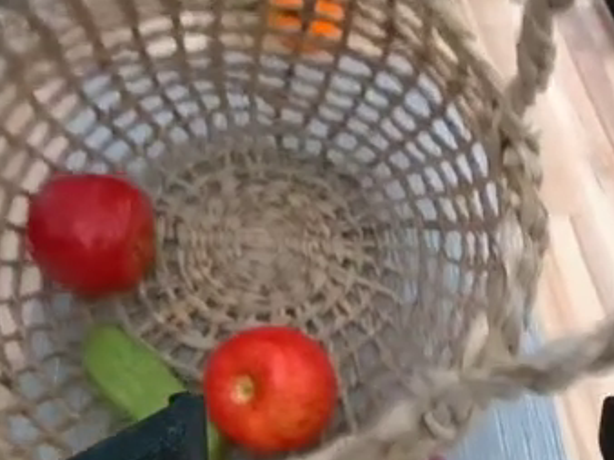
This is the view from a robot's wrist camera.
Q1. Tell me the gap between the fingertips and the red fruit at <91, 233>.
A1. ~29.8 cm.

